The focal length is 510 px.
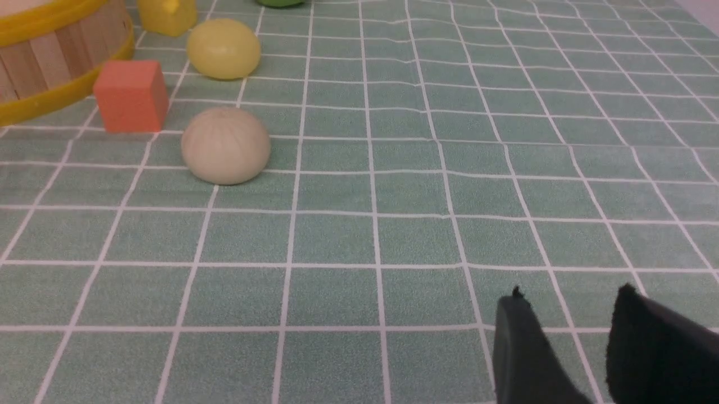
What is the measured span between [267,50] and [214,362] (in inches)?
12.10

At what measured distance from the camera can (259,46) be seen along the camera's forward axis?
41.4 centimetres

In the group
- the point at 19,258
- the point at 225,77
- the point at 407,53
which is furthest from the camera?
the point at 407,53

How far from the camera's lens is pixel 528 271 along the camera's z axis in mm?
277

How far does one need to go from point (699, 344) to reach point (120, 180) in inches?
12.25

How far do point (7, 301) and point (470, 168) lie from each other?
0.271 meters

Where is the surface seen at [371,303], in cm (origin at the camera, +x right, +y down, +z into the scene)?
(0.1, 4.7, 25.6)

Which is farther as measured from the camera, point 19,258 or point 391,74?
point 391,74

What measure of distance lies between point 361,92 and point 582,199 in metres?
0.187

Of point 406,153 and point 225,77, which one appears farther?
point 225,77

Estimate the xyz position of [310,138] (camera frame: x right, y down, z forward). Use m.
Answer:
(-0.042, -0.051, 0.359)

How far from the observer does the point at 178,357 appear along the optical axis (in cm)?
23.0

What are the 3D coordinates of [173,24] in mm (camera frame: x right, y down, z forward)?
(-174, -165, 453)

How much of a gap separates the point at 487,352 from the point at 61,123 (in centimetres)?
31.9

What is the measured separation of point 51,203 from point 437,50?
0.334m

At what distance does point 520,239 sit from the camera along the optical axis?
29.5 cm

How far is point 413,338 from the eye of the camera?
0.243m

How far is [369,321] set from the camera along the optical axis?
249mm

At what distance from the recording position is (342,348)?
0.776 ft

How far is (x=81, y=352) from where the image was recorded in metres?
0.229

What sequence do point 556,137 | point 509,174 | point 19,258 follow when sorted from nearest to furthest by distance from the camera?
1. point 19,258
2. point 509,174
3. point 556,137

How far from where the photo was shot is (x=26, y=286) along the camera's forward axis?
0.254 m

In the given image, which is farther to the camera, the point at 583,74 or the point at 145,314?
the point at 583,74
